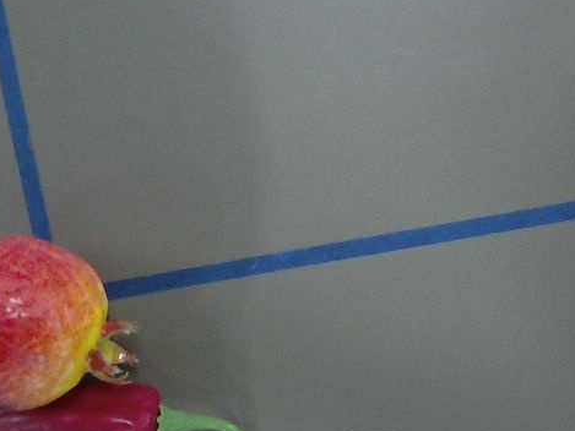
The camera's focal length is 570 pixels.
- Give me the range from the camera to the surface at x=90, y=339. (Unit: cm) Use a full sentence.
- The range from the camera to the surface at x=90, y=339 is 25.8 centimetres.
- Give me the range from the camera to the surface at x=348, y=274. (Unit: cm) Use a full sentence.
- The range from the camera to the surface at x=348, y=274 is 30.7 centimetres.
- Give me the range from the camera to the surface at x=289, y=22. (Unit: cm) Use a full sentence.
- The range from the camera to the surface at x=289, y=22 is 30.0 centimetres.
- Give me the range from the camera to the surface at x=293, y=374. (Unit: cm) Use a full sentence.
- The range from the camera to the surface at x=293, y=374 is 30.9 centimetres.
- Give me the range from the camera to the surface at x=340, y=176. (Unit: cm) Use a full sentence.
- The range from the camera to the surface at x=340, y=176 is 30.4 centimetres.
